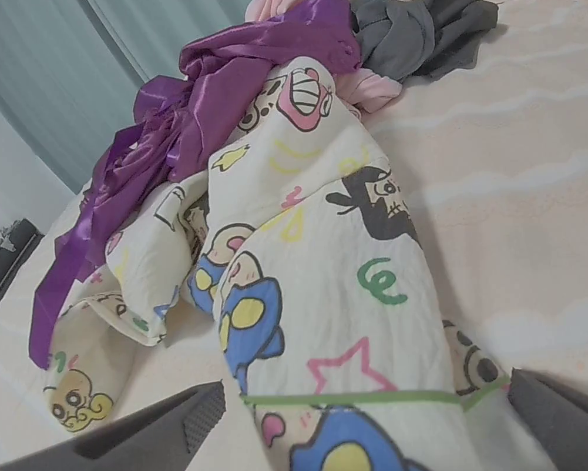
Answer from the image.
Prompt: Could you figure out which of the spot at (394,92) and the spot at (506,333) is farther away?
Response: I think the spot at (394,92).

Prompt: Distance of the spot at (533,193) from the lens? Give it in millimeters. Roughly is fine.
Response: Maybe 109 millimeters.

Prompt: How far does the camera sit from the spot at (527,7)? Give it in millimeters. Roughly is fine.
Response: The depth is 239 millimeters.

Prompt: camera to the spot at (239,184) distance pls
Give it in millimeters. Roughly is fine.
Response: Depth: 146 millimeters.

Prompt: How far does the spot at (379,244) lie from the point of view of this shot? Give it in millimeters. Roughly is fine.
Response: Somewhere near 105 millimeters.

